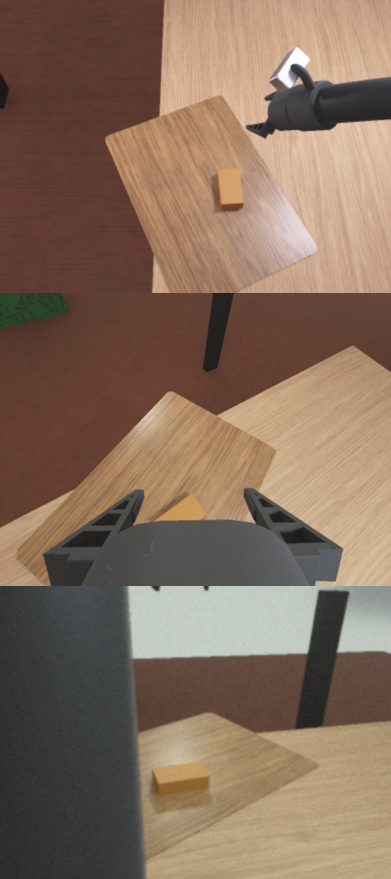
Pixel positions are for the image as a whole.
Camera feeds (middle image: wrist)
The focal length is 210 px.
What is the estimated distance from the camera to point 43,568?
374 millimetres

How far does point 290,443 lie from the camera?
0.535 meters

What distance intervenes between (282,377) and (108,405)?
1.610 metres

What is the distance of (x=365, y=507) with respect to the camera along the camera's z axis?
0.471 meters

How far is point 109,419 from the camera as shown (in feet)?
5.219

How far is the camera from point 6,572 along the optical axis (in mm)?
369

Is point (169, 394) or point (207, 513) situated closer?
point (207, 513)

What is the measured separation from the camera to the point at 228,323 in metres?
2.292

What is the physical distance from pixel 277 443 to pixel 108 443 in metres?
1.287

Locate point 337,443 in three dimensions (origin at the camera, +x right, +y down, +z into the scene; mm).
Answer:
(378, 10, 546)

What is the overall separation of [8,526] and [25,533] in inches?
1.44

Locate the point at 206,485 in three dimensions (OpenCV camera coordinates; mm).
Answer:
(26, 103, 465)

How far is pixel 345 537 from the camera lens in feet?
1.435

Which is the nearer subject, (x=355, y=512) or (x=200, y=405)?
(x=355, y=512)

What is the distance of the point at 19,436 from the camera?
1468 millimetres

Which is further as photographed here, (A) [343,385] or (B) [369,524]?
(A) [343,385]

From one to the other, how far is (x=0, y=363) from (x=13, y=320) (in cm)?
54.5
